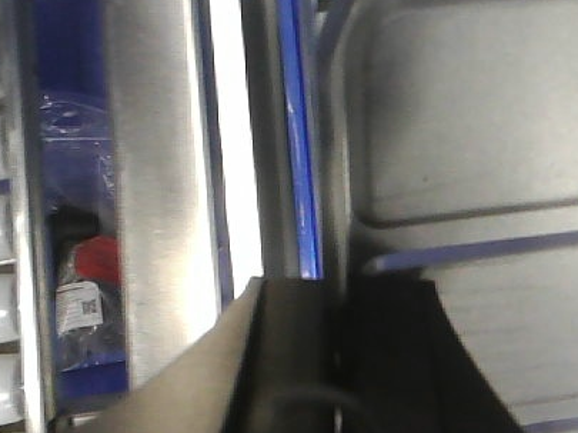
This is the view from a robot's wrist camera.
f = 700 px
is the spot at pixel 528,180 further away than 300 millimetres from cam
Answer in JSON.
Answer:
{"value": false}
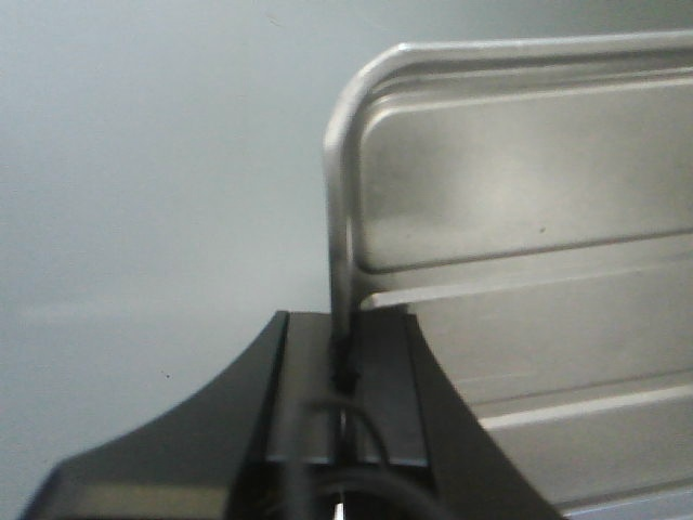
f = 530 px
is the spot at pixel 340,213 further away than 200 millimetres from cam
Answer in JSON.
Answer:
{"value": false}
